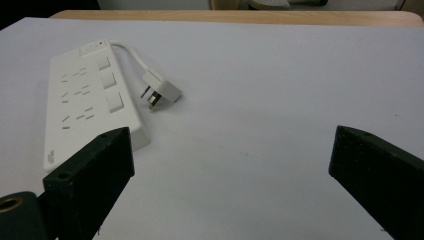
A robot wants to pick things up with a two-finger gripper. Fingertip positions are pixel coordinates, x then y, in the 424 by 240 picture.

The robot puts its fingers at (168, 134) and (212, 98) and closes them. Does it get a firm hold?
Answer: No

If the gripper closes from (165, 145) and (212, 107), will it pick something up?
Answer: No

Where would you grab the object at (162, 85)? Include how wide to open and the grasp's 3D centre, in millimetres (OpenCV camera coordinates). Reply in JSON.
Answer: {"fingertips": [[145, 116], [177, 79]], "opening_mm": 62, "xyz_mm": [-54, -26, 238]}

